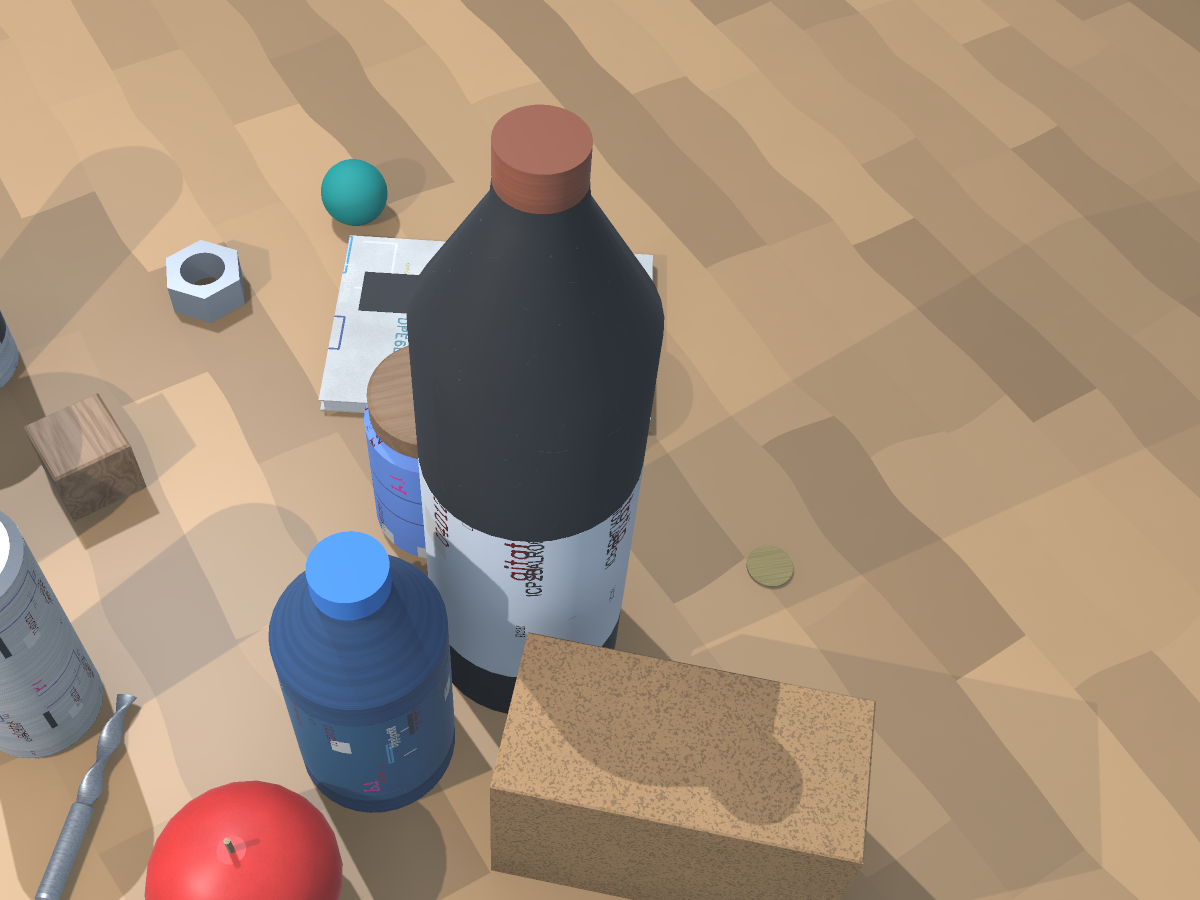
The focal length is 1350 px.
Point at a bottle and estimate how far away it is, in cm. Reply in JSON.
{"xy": [366, 674], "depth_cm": 50.2}
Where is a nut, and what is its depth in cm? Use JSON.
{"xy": [199, 268], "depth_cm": 75.8}
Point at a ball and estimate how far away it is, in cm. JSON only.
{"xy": [354, 192], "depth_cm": 76.7}
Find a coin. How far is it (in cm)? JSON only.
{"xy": [769, 566], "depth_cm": 67.7}
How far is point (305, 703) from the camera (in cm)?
51.2
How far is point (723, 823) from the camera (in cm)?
50.0
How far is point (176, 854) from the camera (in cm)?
51.4
